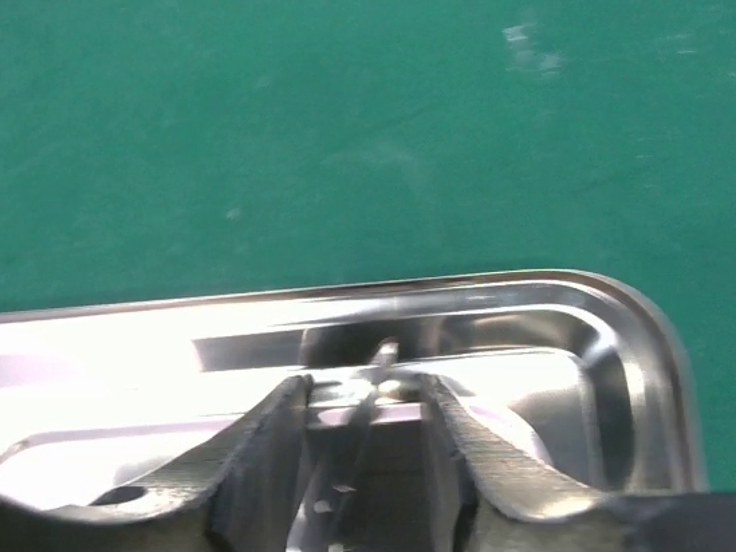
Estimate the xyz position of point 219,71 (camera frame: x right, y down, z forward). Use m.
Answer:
(-0.047, -0.065, 0.171)

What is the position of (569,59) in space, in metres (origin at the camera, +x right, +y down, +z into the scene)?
(0.061, -0.066, 0.157)

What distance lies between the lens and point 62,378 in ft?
0.52

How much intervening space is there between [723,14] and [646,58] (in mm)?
26

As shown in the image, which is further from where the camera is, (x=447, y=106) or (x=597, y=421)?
(x=447, y=106)

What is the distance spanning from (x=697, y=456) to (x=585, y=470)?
0.03 m

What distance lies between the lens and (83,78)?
0.18m

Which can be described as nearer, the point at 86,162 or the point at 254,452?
the point at 254,452

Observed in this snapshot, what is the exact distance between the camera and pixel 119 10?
0.584 feet

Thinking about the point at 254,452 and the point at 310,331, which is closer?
the point at 254,452

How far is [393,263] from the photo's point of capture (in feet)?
0.51

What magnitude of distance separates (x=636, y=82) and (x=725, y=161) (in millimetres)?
35

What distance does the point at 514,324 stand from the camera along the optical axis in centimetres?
14.6

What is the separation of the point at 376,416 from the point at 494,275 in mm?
52

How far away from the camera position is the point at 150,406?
6.10 inches

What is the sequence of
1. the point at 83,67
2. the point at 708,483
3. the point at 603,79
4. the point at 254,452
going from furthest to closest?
the point at 83,67, the point at 603,79, the point at 708,483, the point at 254,452

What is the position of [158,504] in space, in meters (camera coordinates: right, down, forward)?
(-0.027, 0.030, 0.067)

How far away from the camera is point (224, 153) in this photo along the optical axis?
166 millimetres

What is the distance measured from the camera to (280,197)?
16.2 centimetres

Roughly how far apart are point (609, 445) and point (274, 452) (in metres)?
0.09

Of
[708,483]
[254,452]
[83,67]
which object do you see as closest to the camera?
[254,452]

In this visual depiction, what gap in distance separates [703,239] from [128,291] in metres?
0.17

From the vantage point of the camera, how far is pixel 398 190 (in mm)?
158
